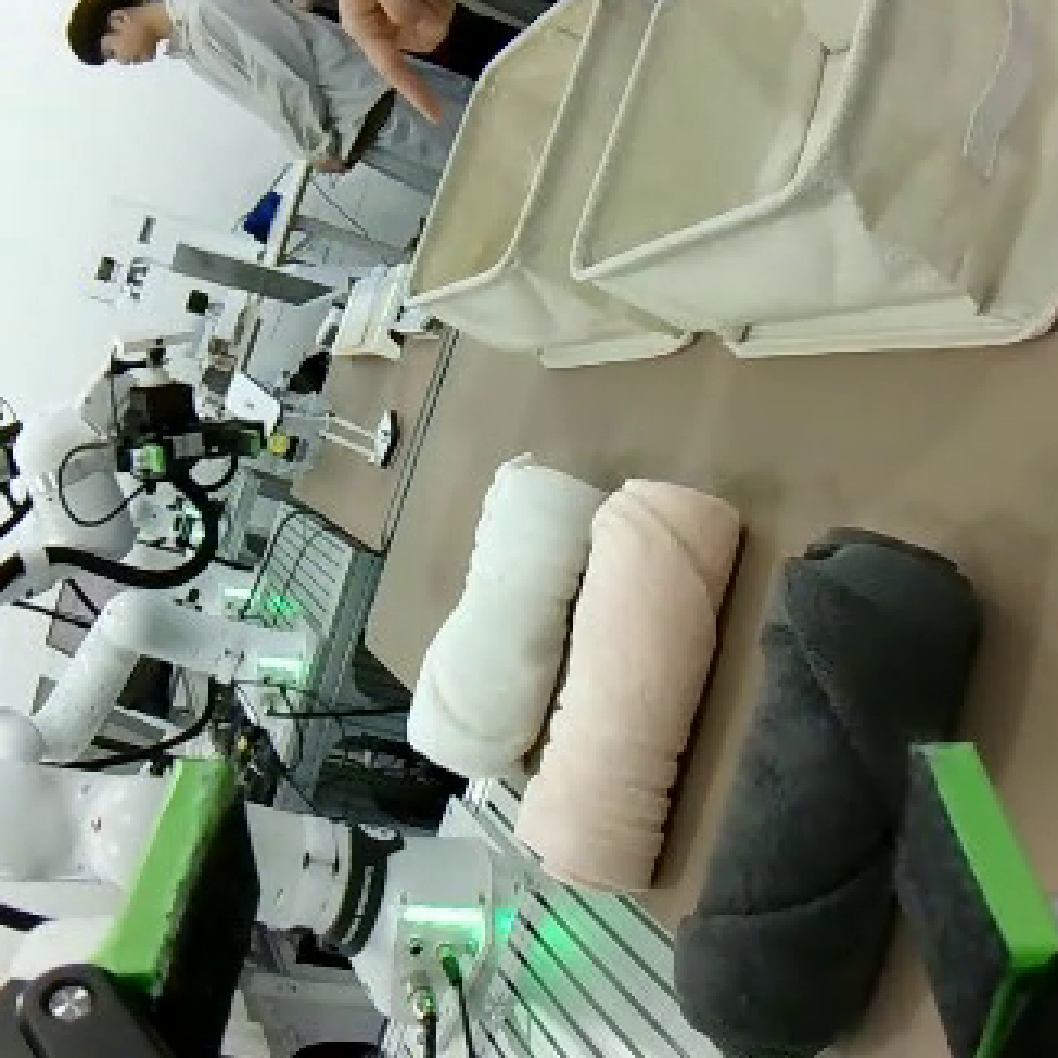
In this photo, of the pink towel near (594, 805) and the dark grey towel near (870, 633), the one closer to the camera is the dark grey towel.
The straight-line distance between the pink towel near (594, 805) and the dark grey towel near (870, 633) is 22.7cm.
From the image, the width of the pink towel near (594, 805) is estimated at 7.1cm.
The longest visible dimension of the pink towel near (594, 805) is 21.3cm.
